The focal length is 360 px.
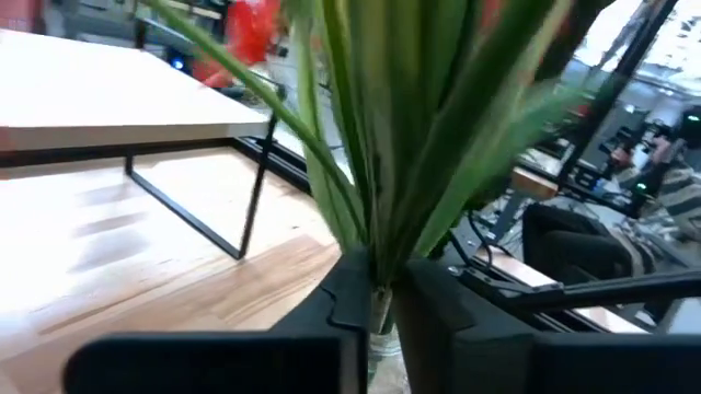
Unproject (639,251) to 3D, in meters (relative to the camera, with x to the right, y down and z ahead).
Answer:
(1.160, 0.207, 1.422)

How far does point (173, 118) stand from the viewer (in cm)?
23.4

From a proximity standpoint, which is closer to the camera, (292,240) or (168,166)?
(292,240)

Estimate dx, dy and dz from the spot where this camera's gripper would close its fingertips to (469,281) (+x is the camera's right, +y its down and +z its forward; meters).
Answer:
(0.134, 0.082, 0.328)

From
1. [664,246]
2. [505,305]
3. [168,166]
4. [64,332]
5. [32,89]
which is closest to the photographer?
[32,89]

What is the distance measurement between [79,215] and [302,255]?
0.724 ft

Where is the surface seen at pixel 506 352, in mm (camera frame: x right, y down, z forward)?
(18, 18, 42)

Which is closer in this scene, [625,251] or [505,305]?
[505,305]

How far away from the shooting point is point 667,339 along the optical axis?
1.38 inches

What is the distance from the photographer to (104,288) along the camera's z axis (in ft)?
0.897

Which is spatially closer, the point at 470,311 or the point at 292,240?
the point at 470,311

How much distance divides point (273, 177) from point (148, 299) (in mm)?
302

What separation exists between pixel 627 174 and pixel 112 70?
7.242 feet

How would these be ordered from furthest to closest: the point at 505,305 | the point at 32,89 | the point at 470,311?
the point at 505,305 > the point at 32,89 > the point at 470,311

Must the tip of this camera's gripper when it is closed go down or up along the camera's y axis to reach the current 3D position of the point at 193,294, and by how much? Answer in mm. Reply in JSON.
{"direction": "down", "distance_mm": 61}

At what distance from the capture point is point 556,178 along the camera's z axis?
53.16 inches

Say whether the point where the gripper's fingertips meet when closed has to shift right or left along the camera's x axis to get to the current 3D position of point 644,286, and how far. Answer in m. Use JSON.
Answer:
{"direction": "right", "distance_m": 0.279}

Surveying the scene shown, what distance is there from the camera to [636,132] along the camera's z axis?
1.792 m

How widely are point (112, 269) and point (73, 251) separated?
0.038 meters

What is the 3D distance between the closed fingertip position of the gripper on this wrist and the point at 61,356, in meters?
0.236

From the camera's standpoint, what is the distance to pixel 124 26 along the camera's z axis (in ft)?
8.895

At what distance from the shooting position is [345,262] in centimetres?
9.0

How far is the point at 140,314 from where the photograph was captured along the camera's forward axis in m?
0.264

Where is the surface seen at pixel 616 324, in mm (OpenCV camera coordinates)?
(361, 171, 482)

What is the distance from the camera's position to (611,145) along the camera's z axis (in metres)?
1.881

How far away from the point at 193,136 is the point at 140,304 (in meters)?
0.139

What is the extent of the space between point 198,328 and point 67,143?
0.159 metres
